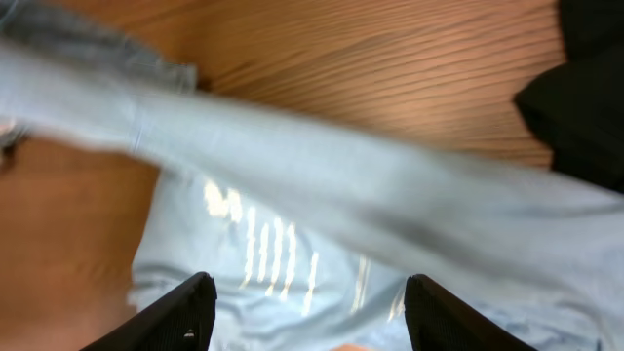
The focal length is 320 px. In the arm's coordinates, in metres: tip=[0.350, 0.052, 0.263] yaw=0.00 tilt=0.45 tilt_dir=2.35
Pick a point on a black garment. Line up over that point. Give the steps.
Black garment: at (570, 101)
Going straight down, the gripper lands at: (388, 180)
Gap right in the image ≈ 0.152 m
Gap up in the image ≈ 0.078 m
Image right, in the arm's axes = (cos(yaw), sin(yaw)) = (cos(0.00), sin(0.00)) = (1.000, 0.000)
Image up, in the arm's axes = (-sin(yaw), cos(yaw)) = (0.000, 1.000)
Move = gap right × image right + gap up × image up = 0.152 × (1.000, 0.000) + 0.078 × (0.000, 1.000) = (0.152, 0.078) m
Target = tip + move = (0.350, 0.052) + (0.152, 0.078) = (0.502, 0.130) m
Distance to move = √(0.152² + 0.078²) = 0.171 m
Lined up before the move (within 0.02 m)? 0.171 ≥ 0.02, so no
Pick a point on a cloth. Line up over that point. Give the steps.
Cloth: at (393, 209)
Going straight down, the gripper lands at: (388, 180)
Gap right in the image ≈ 0.007 m
Gap up in the image ≈ -0.031 m
Image right, in the arm's axes = (cos(yaw), sin(yaw)) = (cos(0.00), sin(0.00)) = (1.000, 0.000)
Image up, in the arm's axes = (-sin(yaw), cos(yaw)) = (0.000, 1.000)
Move = gap right × image right + gap up × image up = 0.007 × (1.000, 0.000) + (-0.031) × (0.000, 1.000) = (0.007, -0.031) m
Target = tip + move = (0.350, 0.052) + (0.007, -0.031) = (0.357, 0.021) m
Distance to move = √(0.007² + (-0.031)²) = 0.032 m
Lined up before the move (within 0.02 m)? 0.032 ≥ 0.02, so no
